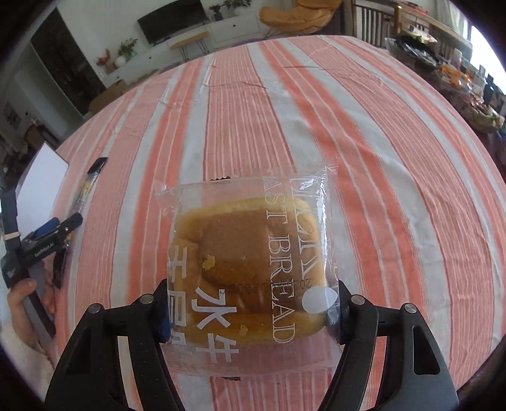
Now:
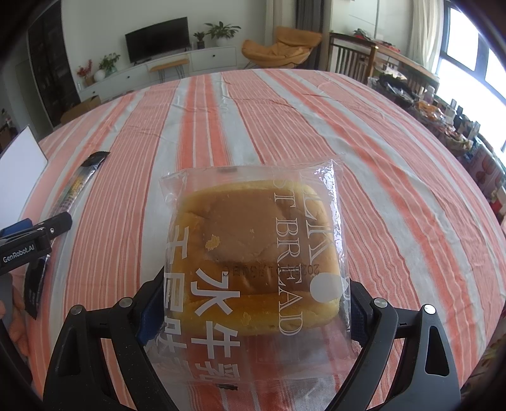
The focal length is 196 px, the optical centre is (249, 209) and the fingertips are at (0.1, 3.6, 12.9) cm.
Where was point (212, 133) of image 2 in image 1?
[178, 132]
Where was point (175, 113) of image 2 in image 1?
[158, 110]
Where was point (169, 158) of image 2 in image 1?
[143, 162]
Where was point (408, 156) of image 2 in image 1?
[397, 134]
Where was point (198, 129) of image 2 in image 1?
[170, 128]
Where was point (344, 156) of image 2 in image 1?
[296, 142]
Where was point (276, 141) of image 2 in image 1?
[226, 133]
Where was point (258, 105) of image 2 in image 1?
[229, 91]
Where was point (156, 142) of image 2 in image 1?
[138, 145]
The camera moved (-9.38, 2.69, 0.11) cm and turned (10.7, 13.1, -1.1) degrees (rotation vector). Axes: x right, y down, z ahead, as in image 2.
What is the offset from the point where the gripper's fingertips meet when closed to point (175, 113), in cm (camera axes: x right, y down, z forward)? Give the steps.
Same point in image 1: (158, 110)
Lens distortion: too large to triangulate
Depth ≈ 24.7 cm
Right of the camera ≈ -10.9 cm
Down from the camera ≈ -14.2 cm
Offset = (right, down, depth) − fingertips = (-10.9, -14.2, 24.7) − (0.1, 3.6, 12.9) = (-11.0, -17.8, 11.8) cm
Between the fingers? no
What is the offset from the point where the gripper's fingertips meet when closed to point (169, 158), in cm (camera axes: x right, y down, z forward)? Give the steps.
Same point in image 1: (143, 162)
Lens distortion: too large to triangulate
Depth ≈ 17.7 cm
Right of the camera ≈ -7.9 cm
Down from the camera ≈ -5.0 cm
Offset = (right, down, depth) − fingertips = (-7.9, -5.0, 17.7) − (0.1, 3.6, 12.9) = (-8.0, -8.6, 4.8) cm
Between the fingers? no
